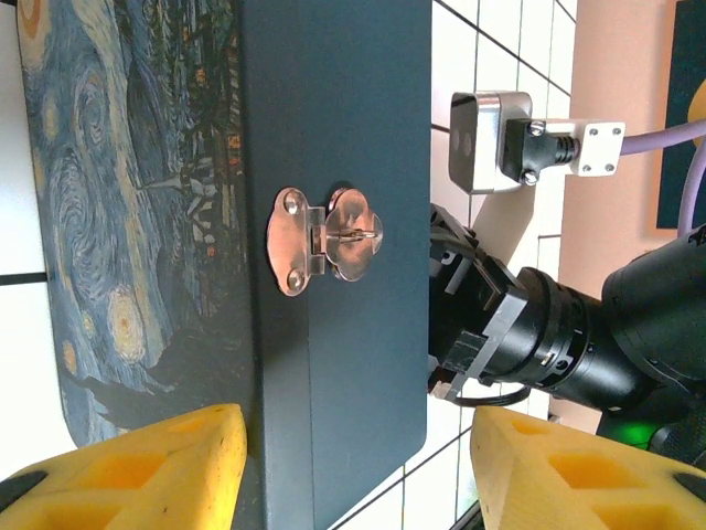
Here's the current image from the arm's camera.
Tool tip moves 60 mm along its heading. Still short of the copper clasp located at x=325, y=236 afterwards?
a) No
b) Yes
a
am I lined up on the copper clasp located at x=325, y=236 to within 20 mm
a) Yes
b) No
b
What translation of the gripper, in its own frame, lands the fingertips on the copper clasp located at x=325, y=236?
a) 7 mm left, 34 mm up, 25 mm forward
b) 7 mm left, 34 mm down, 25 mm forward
a
